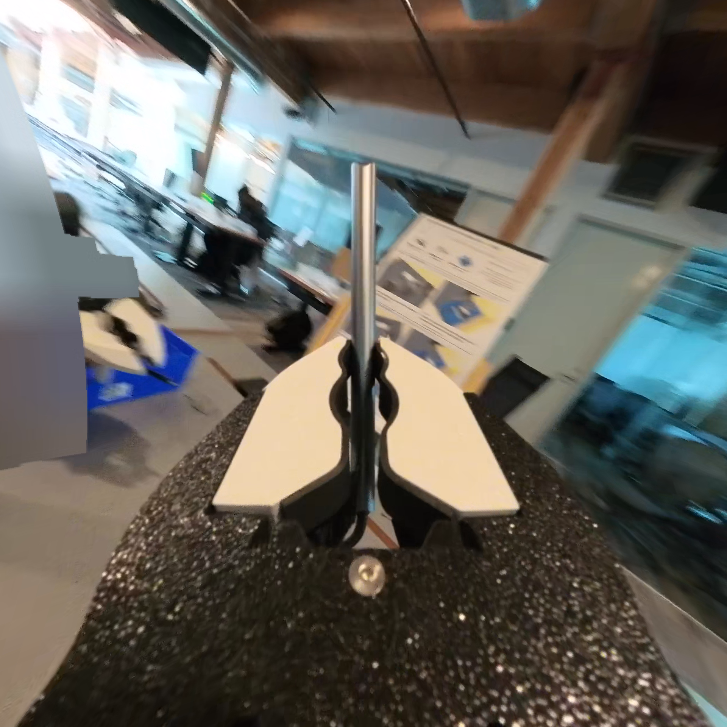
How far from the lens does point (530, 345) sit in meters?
3.54

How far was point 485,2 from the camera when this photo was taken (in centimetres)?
169.6

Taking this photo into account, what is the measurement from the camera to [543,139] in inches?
131.17

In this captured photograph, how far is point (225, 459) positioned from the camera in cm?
7.3

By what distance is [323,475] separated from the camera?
0.07m

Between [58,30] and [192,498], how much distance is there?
7.64m

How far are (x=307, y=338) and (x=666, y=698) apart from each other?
312.9 cm

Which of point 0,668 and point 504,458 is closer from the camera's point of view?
point 504,458

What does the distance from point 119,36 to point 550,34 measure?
20.618 ft

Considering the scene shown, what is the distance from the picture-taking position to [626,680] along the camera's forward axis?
0.04 metres

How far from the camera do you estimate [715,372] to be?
2.83 m

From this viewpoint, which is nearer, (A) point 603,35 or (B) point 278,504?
(B) point 278,504

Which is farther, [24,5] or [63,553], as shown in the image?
[24,5]

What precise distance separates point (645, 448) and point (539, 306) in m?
1.73

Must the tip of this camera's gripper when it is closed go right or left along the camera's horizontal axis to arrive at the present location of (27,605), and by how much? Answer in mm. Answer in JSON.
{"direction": "left", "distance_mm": 333}

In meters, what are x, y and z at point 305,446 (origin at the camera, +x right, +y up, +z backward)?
(-0.015, -0.021, -0.077)

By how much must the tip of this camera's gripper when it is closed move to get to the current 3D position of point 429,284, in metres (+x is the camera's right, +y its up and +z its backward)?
(0.133, 0.150, -0.472)

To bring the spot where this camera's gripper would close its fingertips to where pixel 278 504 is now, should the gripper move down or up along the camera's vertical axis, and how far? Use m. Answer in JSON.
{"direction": "down", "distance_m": 0.039}

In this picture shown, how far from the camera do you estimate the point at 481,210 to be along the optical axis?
376.6 centimetres

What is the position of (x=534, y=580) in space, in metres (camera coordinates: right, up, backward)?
(0.028, -0.036, -0.051)

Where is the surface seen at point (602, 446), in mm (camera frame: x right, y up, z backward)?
(2683, -937, -3422)

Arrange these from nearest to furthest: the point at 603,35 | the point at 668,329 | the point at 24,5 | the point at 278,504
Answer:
1. the point at 278,504
2. the point at 603,35
3. the point at 668,329
4. the point at 24,5

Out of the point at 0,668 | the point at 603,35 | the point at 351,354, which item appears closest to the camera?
the point at 351,354

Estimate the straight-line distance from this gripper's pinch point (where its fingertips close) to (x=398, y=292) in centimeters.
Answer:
50.9

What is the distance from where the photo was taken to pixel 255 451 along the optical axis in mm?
75

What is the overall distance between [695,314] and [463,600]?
4.24 m
